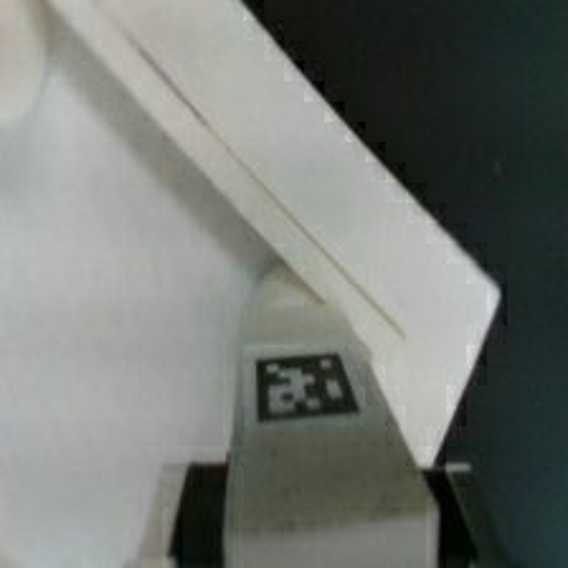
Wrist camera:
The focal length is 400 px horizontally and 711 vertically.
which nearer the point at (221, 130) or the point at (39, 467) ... the point at (221, 130)
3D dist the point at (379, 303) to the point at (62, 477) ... 13 cm
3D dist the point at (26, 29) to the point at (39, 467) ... 9 cm
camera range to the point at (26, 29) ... 13 cm
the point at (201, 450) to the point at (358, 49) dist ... 10 cm
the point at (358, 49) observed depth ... 14 cm
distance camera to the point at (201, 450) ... 16 cm
